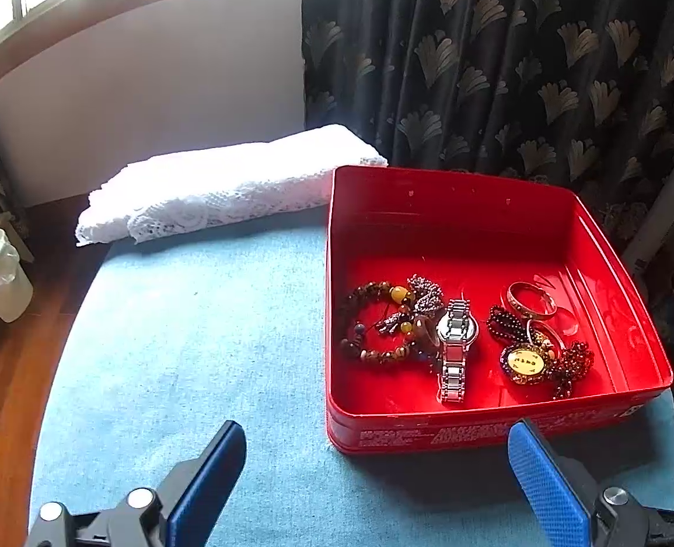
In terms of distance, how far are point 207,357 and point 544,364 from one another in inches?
9.98

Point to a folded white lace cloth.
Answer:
(226, 189)

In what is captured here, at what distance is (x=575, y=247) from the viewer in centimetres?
30.9

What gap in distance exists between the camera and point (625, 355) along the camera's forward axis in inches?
8.75

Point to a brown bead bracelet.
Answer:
[377,323]

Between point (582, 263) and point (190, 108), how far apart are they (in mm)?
971

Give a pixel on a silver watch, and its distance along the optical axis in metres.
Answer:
[456,347], 0.236 metres

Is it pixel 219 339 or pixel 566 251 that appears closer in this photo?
pixel 219 339

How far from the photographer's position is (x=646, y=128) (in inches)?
27.53

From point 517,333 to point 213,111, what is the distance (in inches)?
35.84

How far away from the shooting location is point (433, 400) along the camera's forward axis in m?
0.229

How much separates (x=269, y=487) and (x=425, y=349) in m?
0.142

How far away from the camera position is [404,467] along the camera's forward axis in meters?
0.198

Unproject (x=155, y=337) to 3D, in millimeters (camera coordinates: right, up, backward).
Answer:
(-151, -48, -265)

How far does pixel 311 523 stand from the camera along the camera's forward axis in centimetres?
17.4

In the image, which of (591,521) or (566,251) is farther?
(566,251)

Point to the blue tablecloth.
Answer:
[191,335]

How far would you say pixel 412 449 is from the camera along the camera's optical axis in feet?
0.645

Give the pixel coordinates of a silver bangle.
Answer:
(532, 300)

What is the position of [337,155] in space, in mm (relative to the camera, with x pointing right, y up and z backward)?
(-1, 125, -365)

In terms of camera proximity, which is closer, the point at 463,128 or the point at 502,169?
the point at 463,128

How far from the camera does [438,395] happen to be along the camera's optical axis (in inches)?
9.14

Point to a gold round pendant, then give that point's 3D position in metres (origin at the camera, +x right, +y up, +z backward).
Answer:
[523,363], at (0.136, -0.064, -0.230)
